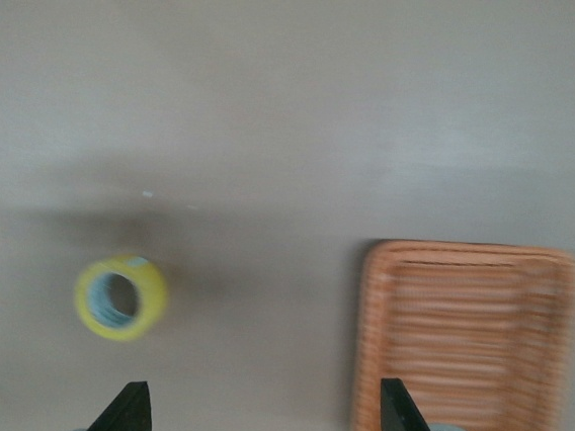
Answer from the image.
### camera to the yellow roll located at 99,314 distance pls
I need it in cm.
50.2 cm

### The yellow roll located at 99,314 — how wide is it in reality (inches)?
4.3 in

